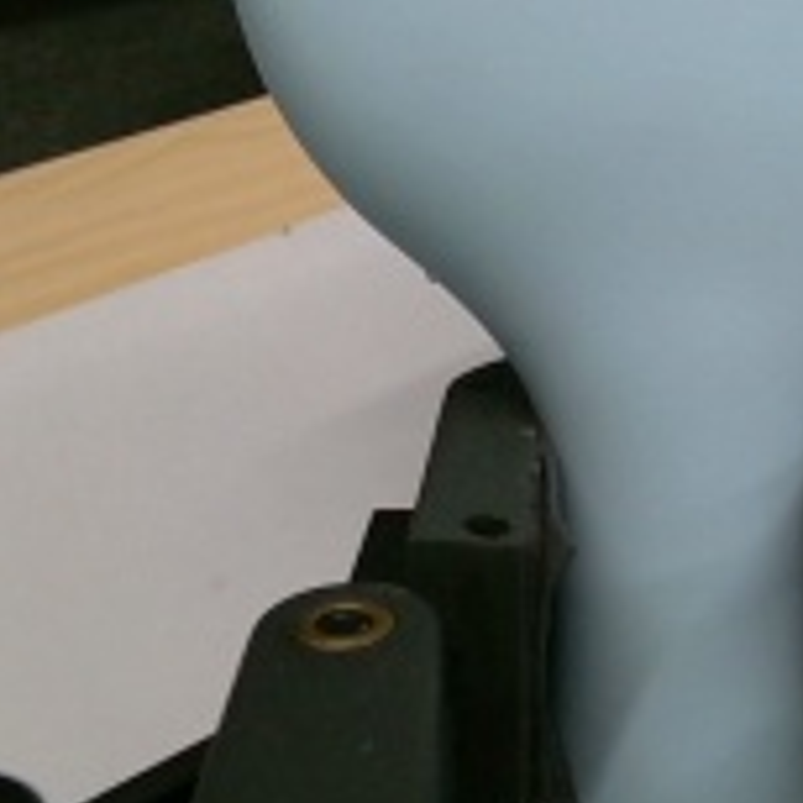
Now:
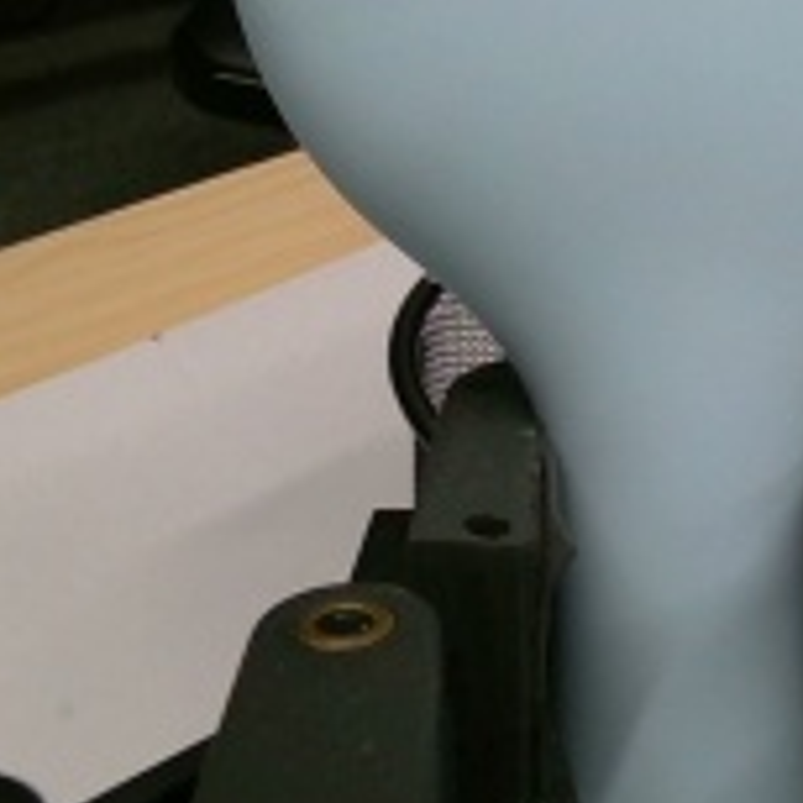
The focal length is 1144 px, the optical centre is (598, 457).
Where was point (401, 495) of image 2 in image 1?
hidden
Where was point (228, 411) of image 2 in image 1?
[360, 312]
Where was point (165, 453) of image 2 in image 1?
[301, 349]
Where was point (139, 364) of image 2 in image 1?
[271, 261]
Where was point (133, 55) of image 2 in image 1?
out of view
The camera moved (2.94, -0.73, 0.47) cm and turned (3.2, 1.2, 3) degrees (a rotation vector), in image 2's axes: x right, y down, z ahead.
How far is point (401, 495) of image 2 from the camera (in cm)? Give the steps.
Match in image 1: hidden, so can't triangulate
Estimated depth ≈ 32.3 cm
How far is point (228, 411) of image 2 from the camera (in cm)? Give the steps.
Match in image 1: (360, 312)
Lens distortion: small
Corrected for the turn = (360, 312) rotated by (-3.2, -1.2, -3) degrees = (331, 389)
Shift in x = 331 − 228 = 103 px
Pixels from centre = 331 − 598 = -267 px
Depth = (focal length × move right − pixels from centre × move ahead) / shift = (1144 × 2.94 − (-267) × 0.47) / 103 = (3363.36 − (-125.49)) / 103 = 3488.85 / 103 = 33.9 cm
